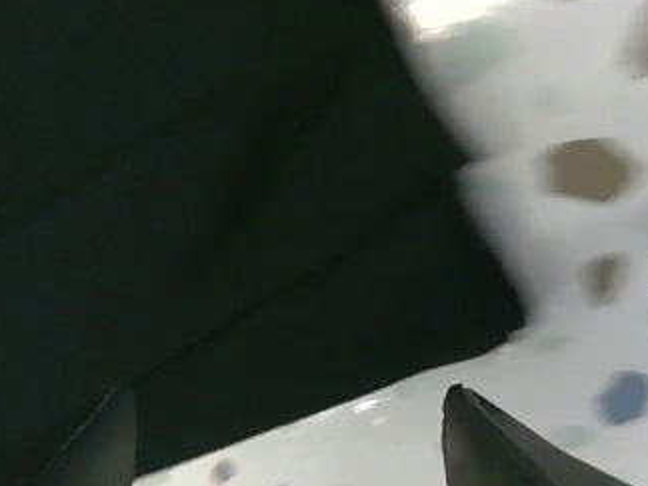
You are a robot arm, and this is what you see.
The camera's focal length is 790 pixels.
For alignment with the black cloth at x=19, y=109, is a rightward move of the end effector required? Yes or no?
No.
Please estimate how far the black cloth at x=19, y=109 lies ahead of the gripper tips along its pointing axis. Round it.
About 11 centimetres, forward only.
